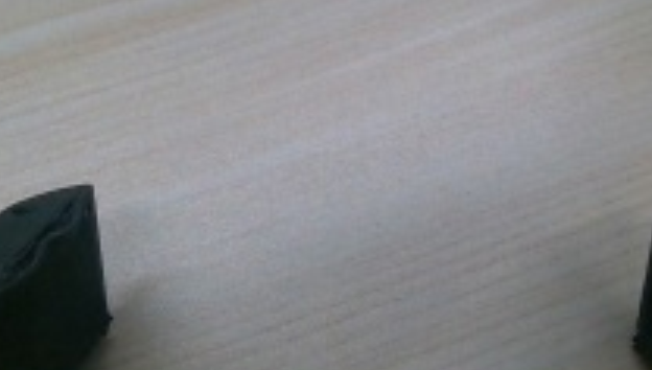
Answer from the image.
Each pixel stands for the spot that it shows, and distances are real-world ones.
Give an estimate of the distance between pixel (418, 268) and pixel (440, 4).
The Euclidean distance from pixel (418, 268) to pixel (440, 4) measures 2.2 inches.
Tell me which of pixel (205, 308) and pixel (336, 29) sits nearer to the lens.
Out of pixel (205, 308) and pixel (336, 29), closest to the camera is pixel (205, 308).
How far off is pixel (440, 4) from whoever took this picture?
In this image, the depth of pixel (440, 4) is roughly 5.3 inches.
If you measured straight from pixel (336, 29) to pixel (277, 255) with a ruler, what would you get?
Pixel (336, 29) and pixel (277, 255) are 1.9 inches apart.
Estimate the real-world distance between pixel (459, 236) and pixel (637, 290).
A straight line from pixel (459, 236) to pixel (637, 290) would be 1.1 inches long.
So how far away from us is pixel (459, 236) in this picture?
The estimated depth of pixel (459, 236) from the camera is 4.4 inches.
